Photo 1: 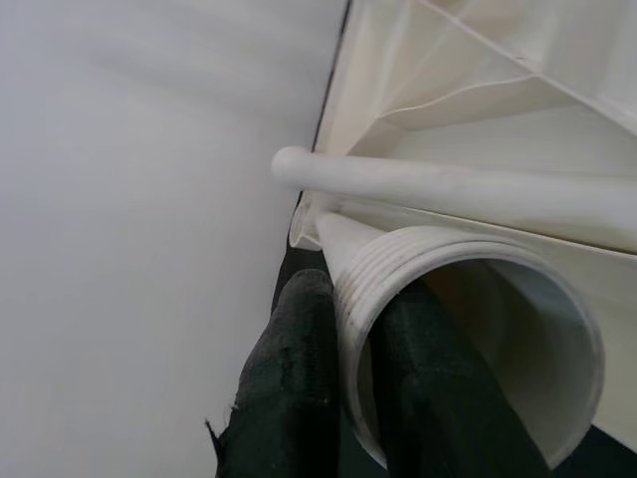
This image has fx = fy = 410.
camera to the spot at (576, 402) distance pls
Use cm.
about 7.5 centimetres

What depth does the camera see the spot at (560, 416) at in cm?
about 7.6 centimetres

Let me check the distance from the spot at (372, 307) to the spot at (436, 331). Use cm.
about 1.1 centimetres

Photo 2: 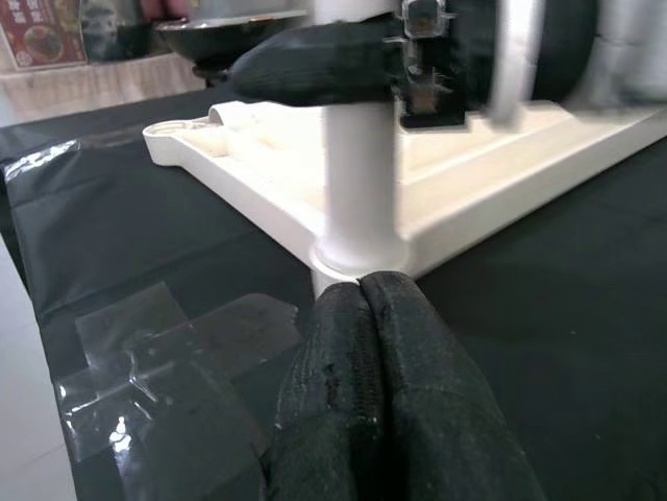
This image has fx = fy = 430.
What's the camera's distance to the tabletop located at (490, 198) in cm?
about 26.0 centimetres

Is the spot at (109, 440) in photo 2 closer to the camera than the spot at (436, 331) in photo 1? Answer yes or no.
no

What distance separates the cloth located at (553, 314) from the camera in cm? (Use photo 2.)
about 22.8 centimetres

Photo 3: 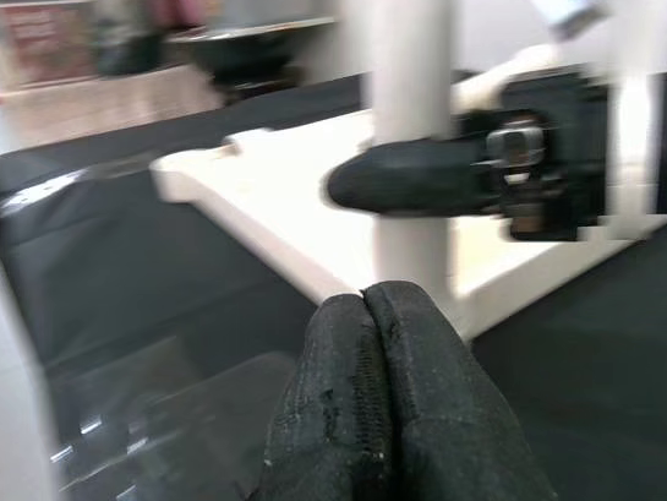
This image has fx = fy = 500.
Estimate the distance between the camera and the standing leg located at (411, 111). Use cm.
about 16.5 centimetres

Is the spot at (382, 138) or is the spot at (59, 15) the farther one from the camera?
the spot at (59, 15)

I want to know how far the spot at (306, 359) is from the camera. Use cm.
about 7.3 centimetres

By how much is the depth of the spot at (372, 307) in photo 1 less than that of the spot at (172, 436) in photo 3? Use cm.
15.4 centimetres

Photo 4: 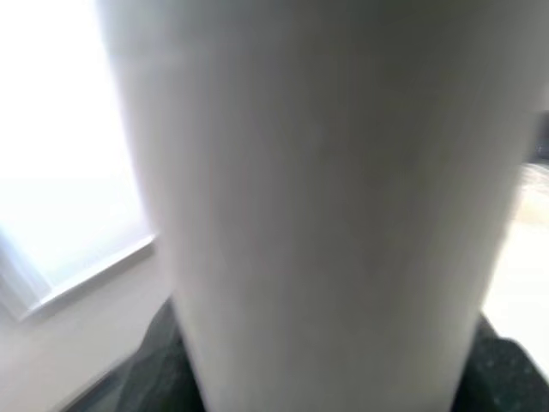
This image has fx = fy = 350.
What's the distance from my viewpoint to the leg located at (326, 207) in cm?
about 5.1 centimetres

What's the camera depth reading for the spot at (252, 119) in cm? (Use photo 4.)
about 4.9 centimetres

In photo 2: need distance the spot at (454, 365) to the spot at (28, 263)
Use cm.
about 34.1 centimetres

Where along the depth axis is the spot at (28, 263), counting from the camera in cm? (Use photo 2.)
about 30.6 centimetres

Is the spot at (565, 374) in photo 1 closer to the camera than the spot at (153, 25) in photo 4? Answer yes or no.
no

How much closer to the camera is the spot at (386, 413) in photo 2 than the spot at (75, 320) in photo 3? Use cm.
25.1 centimetres

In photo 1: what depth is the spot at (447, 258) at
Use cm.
about 7.2 centimetres

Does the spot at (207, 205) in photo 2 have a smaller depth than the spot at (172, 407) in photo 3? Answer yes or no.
no

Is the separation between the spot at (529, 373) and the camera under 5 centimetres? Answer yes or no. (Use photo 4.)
no

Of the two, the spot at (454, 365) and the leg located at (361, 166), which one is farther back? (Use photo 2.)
the leg located at (361, 166)

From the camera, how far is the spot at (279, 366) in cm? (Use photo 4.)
about 6.5 centimetres

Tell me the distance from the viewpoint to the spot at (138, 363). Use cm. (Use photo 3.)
about 26.9 centimetres

